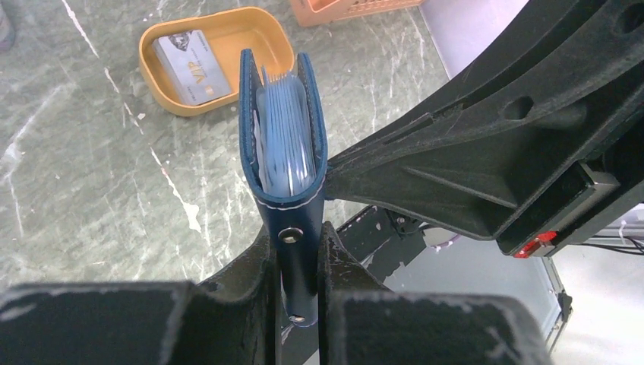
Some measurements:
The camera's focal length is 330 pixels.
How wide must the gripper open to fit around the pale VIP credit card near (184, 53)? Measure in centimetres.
6.0 centimetres
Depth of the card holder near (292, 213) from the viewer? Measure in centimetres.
8.9 centimetres
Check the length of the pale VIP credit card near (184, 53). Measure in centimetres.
8.5 centimetres
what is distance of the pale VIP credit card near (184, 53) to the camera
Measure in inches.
15.4 inches
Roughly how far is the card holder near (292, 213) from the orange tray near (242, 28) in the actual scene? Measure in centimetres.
44.0 centimetres
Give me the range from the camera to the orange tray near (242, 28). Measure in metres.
0.453 metres
